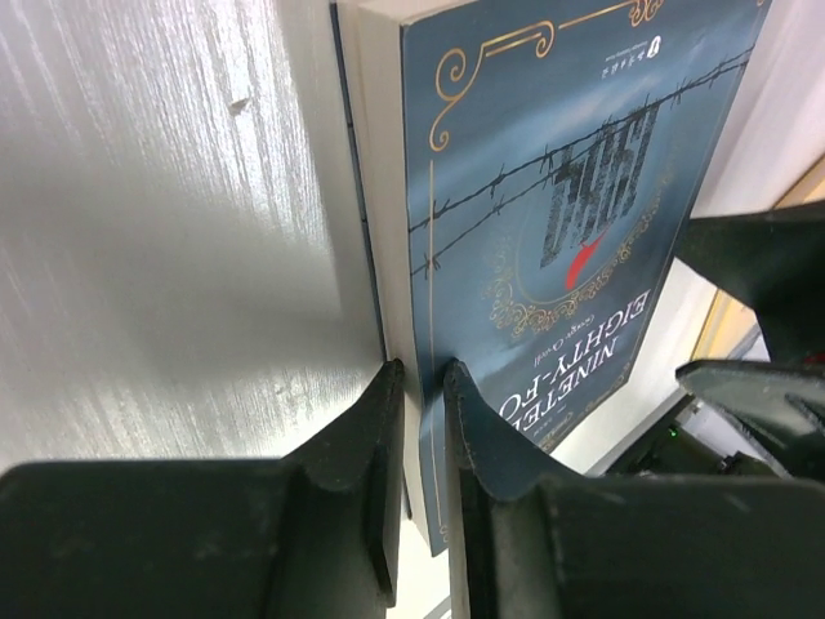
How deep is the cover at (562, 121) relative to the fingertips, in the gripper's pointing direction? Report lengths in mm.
27mm.
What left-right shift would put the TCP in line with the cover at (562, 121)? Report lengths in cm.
Right by 3.2cm.
